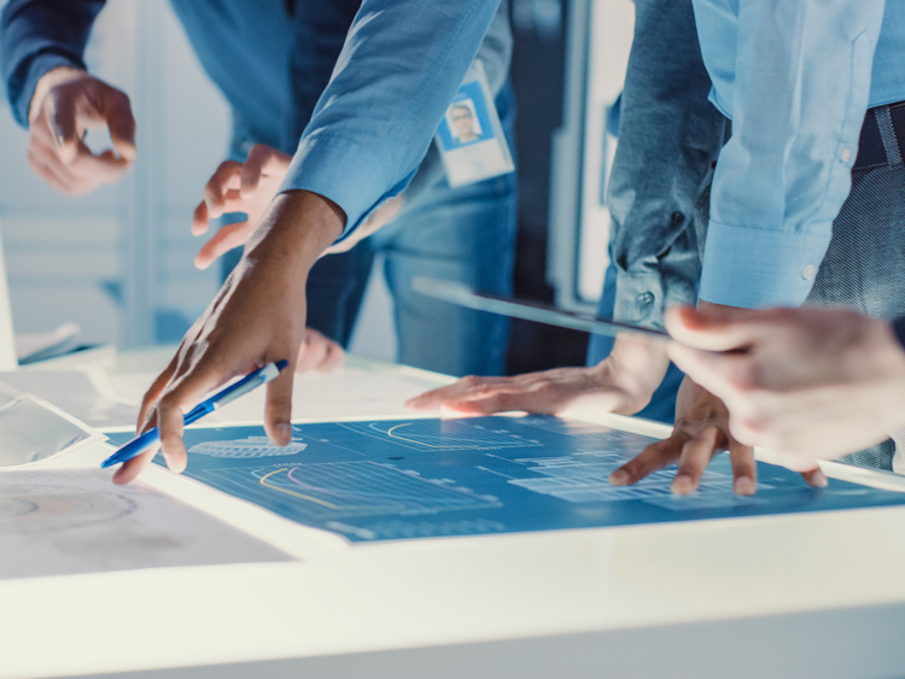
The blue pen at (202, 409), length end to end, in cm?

11.9cm

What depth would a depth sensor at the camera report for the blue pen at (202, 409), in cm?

69.1cm

